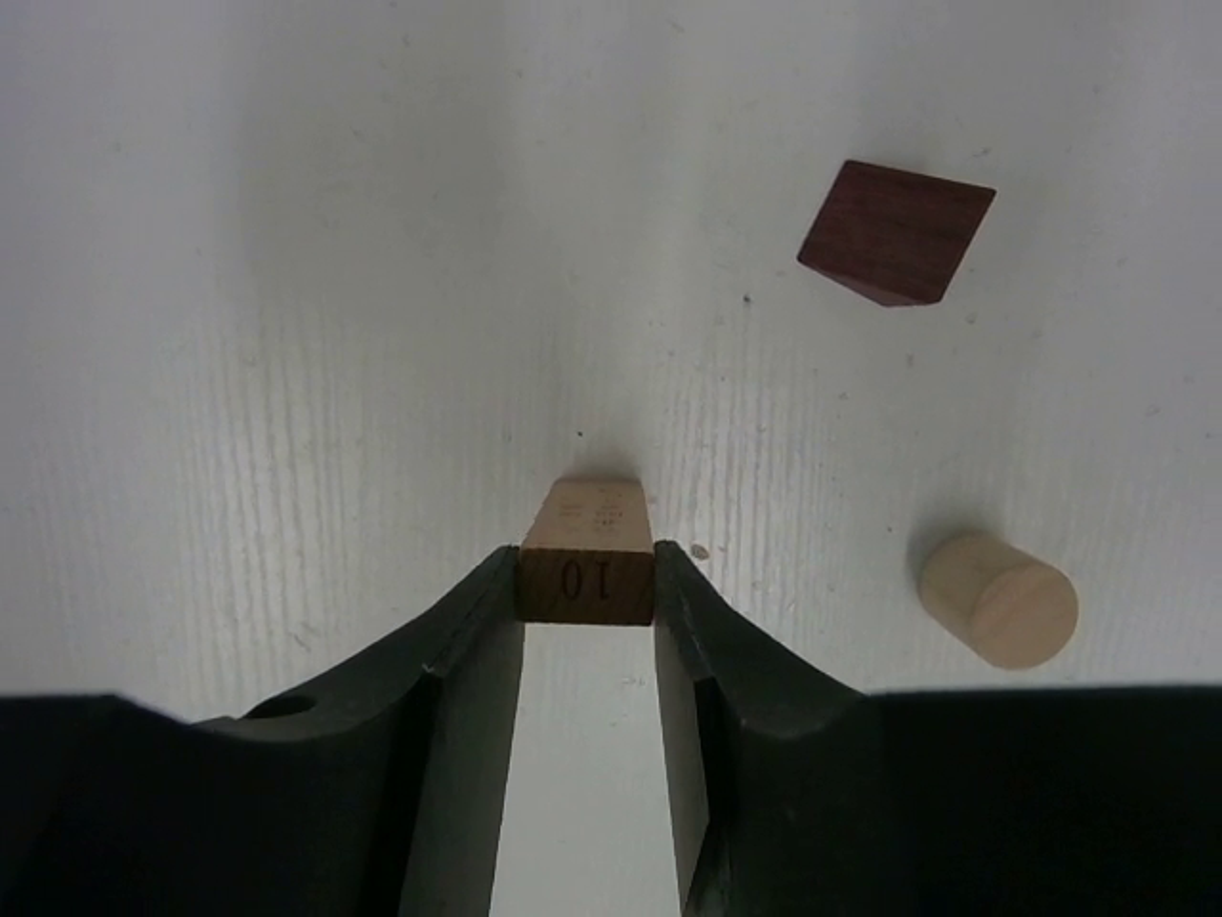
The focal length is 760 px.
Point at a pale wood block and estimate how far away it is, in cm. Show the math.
Position in the image: (587, 549)
Opposite edges: (520, 552), (652, 552)
Size in the image = 652 - 520 = 132 px
Real size ≈ 2.3 cm
Depth = focal length × real size / size in the image = 760 × 2.3 / 132 = 13.2 cm
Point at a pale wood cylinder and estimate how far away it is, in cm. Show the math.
Position in the image: (1007, 602)
Opposite edges: (974, 648), (1022, 553)
Size in the image = √((1022 - 974)² + (648 - 553)²) = 106 px
Real size ≈ 2.7 cm
Depth = focal length × real size / size in the image = 760 × 2.7 / 106 = 19.4 cm
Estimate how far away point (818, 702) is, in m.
0.073
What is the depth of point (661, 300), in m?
0.200
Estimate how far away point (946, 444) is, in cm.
21.0
